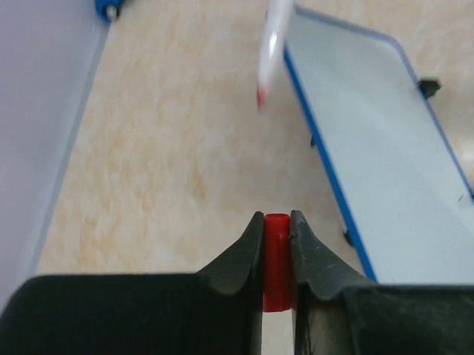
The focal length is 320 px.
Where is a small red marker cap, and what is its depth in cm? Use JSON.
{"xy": [277, 259], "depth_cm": 12.3}
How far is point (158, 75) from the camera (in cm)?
52.4
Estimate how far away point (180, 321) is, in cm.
3.2
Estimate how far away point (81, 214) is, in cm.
51.5
